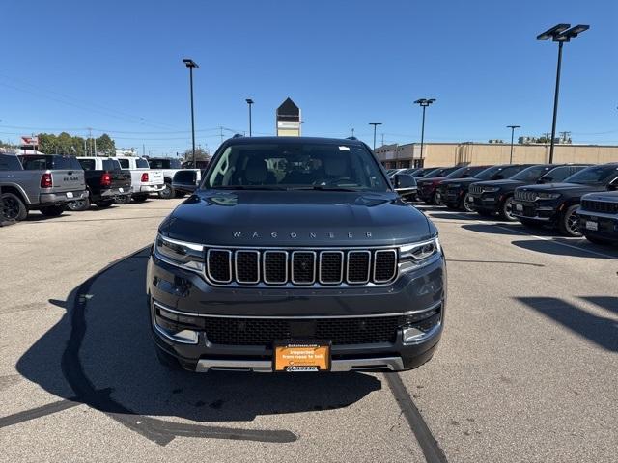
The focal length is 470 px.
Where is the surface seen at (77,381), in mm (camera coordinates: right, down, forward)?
(-1726, 1121, 3482)

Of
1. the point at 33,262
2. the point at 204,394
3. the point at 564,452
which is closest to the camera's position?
the point at 564,452

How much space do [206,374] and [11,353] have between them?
5.79 feet

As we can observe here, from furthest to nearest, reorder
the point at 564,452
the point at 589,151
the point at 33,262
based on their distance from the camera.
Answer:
the point at 589,151 → the point at 33,262 → the point at 564,452

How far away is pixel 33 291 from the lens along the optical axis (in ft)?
19.2

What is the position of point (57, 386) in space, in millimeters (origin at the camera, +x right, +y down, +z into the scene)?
(-1836, 1131, 3404)

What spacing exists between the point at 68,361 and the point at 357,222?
269 centimetres

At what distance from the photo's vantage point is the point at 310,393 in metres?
3.37

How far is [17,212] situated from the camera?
1327cm

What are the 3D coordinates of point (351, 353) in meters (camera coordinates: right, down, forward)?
(0.25, 0.72, 2.76)

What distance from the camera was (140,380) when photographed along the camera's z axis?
3508 mm

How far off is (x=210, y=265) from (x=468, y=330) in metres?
2.96

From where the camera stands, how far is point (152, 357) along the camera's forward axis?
154 inches

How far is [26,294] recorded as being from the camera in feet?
18.8

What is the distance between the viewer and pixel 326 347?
2.73m

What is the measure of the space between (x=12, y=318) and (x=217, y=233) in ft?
11.1

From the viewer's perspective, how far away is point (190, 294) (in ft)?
8.98

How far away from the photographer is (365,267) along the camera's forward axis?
9.12 feet

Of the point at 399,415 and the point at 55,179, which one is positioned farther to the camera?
the point at 55,179

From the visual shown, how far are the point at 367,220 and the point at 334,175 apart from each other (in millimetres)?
1468

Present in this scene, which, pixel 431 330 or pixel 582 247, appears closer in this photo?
pixel 431 330

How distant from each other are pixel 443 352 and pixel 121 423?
2.63 meters
